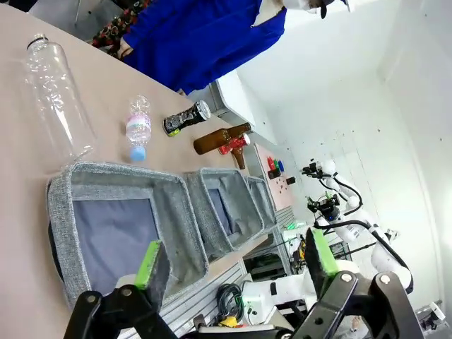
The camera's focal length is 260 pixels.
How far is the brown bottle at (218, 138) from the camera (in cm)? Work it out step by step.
True span ≈ 18.9 cm
Edge pixels: (195, 148), (249, 125)
Apparent span = √((249 - 195)² + (148 - 125)²) = 59 px
Distance from the camera = focal length × true span / apparent span = 260 × 18.9 / 59 = 83.3 cm
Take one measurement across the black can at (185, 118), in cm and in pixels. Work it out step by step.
True span ≈ 13.5 cm
Edge pixels: (164, 129), (208, 107)
Apparent span = √((208 - 164)² + (129 - 107)²) = 49 px
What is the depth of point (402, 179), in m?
2.98
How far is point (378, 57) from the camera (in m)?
2.85
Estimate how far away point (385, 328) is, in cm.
7.0
